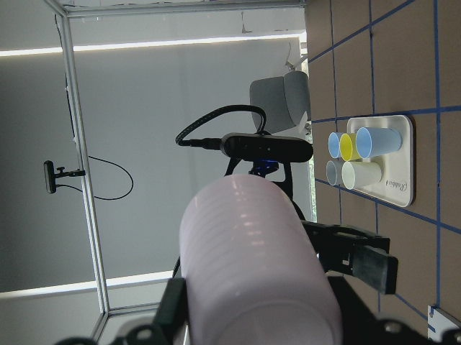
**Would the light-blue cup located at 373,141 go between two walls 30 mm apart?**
no

